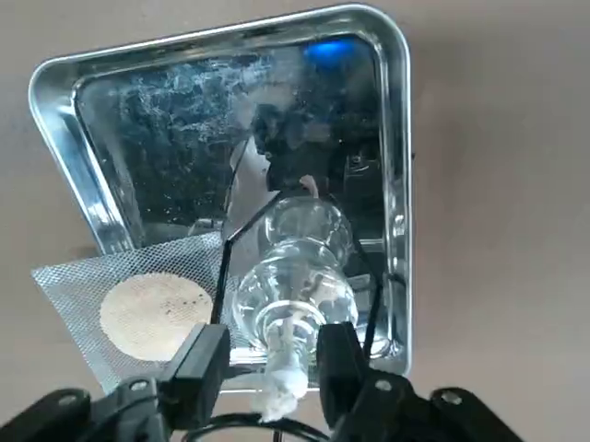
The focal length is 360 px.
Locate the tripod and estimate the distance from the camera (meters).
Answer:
(241, 226), 0.246 meters

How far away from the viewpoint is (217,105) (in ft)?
0.681

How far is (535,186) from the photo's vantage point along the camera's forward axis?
21.2 cm

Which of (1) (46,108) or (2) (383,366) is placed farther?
(2) (383,366)

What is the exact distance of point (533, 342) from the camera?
27.0 centimetres

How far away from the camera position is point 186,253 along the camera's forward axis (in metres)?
0.250

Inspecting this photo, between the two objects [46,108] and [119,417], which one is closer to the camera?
[119,417]

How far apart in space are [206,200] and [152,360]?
14.2 cm

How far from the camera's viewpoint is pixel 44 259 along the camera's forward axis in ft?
0.908

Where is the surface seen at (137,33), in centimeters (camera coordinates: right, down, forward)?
(-8.8, -10.5, 19.3)

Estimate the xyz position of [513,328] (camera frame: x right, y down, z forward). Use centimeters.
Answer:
(16.2, 7.8, 26.5)

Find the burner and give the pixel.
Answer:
(293,267)

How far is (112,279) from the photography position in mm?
248

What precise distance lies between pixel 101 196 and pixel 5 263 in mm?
123

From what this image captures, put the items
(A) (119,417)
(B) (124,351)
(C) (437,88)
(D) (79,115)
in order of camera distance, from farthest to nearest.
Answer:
1. (B) (124,351)
2. (D) (79,115)
3. (C) (437,88)
4. (A) (119,417)

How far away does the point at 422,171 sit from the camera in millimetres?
215

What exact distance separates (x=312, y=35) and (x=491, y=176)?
0.432 feet

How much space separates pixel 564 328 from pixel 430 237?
13.1cm

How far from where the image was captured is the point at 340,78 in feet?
0.634

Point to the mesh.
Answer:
[148, 308]
